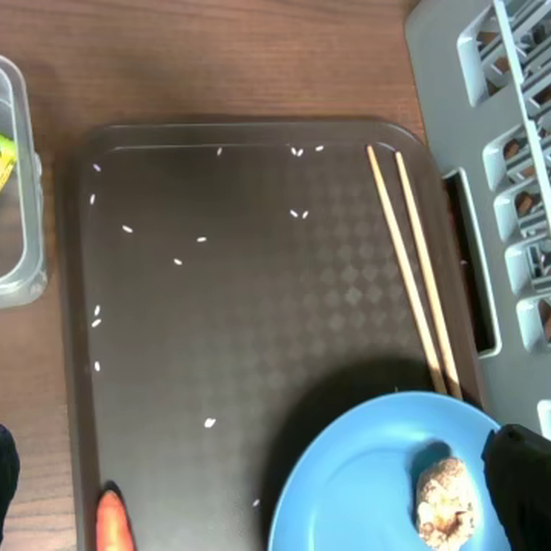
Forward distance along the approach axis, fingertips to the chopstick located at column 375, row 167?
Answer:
about 13.3 inches
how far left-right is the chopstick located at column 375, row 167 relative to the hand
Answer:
3.9 inches to the right
